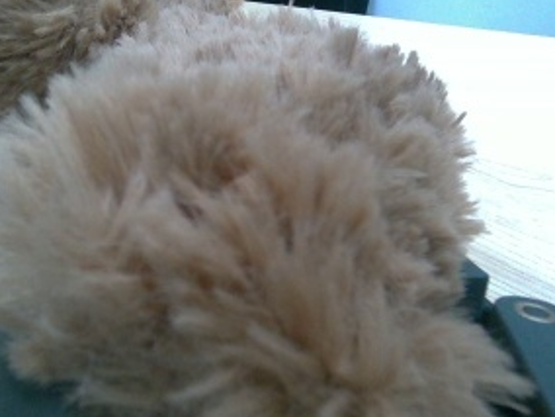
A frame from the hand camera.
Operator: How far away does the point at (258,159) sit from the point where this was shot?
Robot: 6.5 centimeters
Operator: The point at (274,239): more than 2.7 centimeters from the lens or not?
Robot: yes
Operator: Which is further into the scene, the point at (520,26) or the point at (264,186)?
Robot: the point at (520,26)
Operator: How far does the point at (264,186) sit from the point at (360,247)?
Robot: 1.6 centimeters
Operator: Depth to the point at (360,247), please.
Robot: 6.4 centimeters
